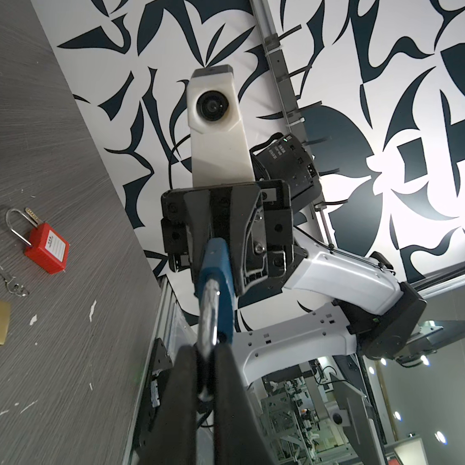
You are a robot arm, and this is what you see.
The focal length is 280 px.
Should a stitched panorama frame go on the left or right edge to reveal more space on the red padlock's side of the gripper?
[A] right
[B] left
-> B
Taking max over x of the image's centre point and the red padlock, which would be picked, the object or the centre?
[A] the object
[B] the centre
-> B
